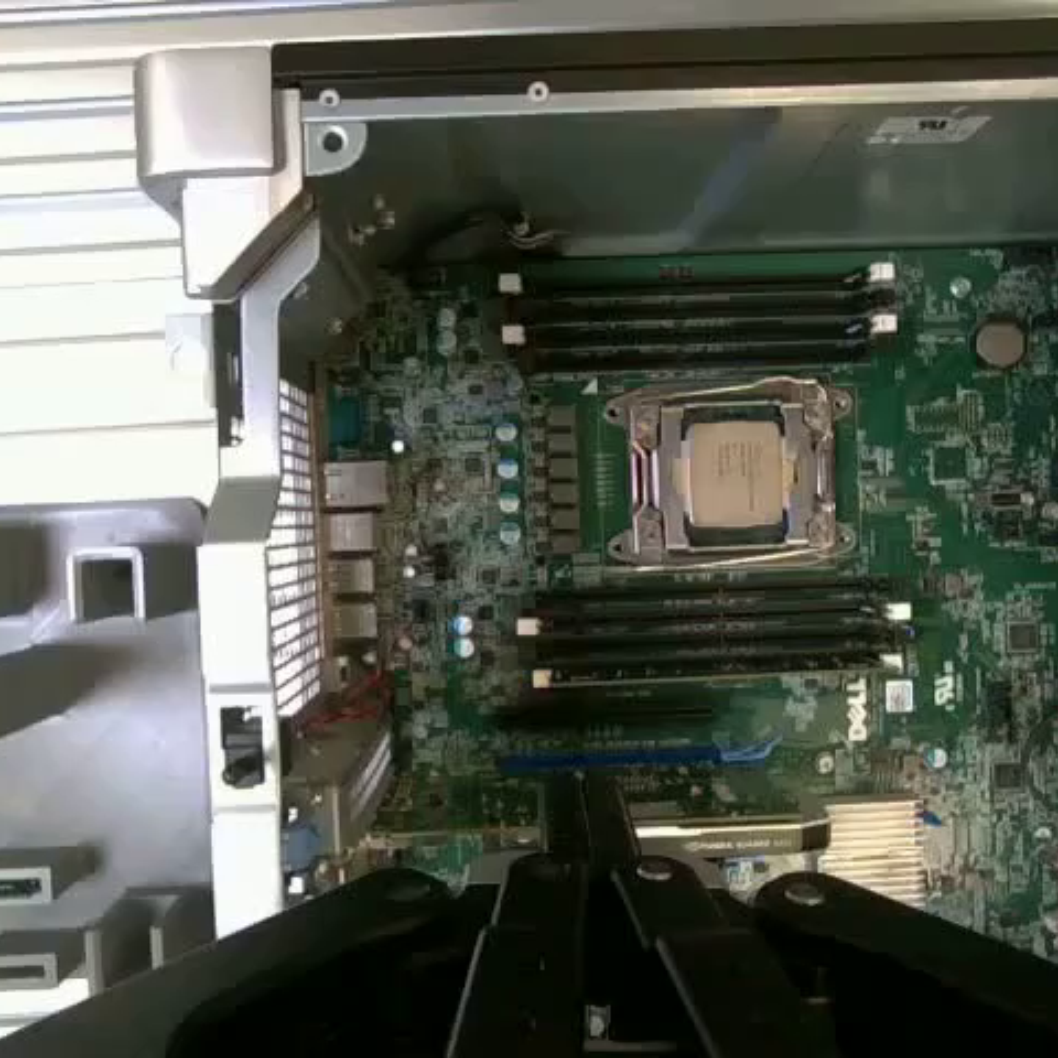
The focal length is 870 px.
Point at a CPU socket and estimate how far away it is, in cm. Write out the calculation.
Pixel: (730, 461)
Opposite edges: (632, 474), (832, 470)
Size in the image = √((832 − 632)² + (474 − 470)²) = 200 px
Real size ≈ 8.2 cm
Distance = focal length × real size ÷ size in the image = 870 × 8.2 ÷ 200 = 35.7 cm
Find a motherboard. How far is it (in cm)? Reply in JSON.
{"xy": [717, 530], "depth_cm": 35.3}
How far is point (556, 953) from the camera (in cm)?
8.7
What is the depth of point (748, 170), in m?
0.274
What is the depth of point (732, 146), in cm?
25.5
